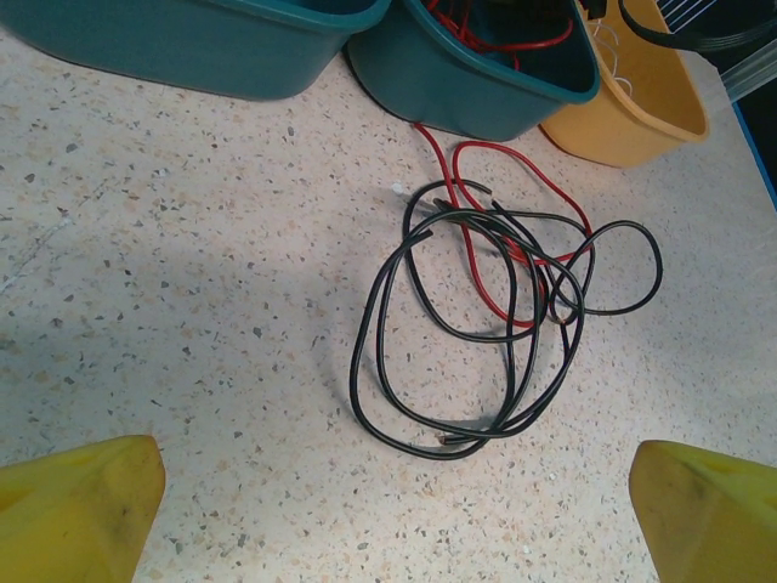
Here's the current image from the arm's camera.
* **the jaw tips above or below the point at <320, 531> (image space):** above
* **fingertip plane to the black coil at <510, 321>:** 156 millimeters
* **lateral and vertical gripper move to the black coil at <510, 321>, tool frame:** right by 62 millimeters, then down by 59 millimeters
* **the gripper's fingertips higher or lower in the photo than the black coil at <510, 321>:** lower
